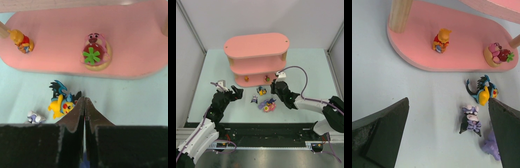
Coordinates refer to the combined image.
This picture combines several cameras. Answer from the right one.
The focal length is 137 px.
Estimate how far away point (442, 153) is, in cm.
25.6
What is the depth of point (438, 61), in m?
0.28
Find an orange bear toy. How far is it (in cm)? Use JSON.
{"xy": [441, 40], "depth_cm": 26.6}
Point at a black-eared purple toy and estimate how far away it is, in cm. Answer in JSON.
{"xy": [471, 120], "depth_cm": 27.3}
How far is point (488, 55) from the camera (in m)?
0.35
